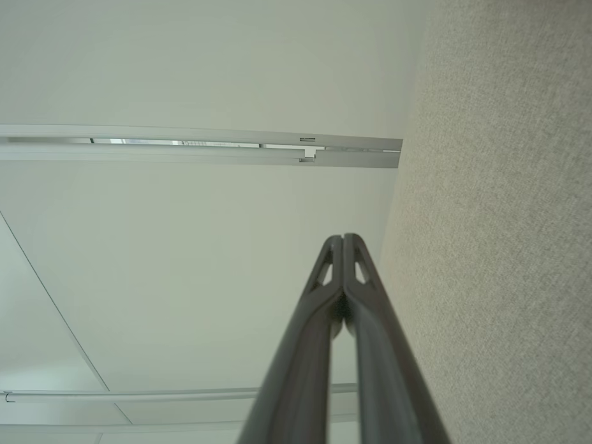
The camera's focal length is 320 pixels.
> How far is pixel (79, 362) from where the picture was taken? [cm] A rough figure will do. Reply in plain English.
From the viewpoint of this photo, pixel (79, 362) is 122 cm away.
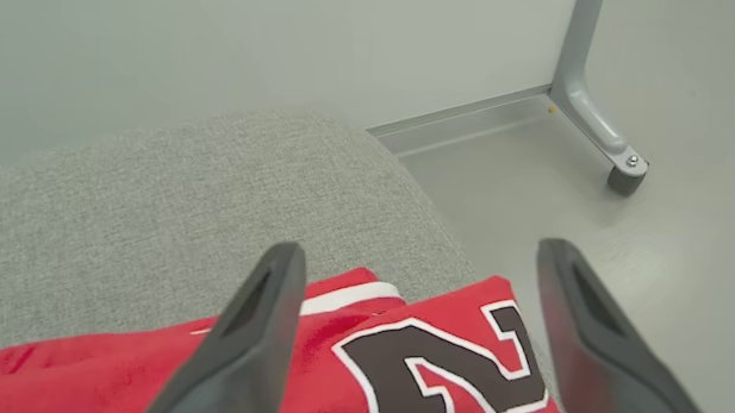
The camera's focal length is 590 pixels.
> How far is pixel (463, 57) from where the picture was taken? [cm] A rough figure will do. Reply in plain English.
From the viewpoint of this photo, pixel (463, 57) is 79 cm away.
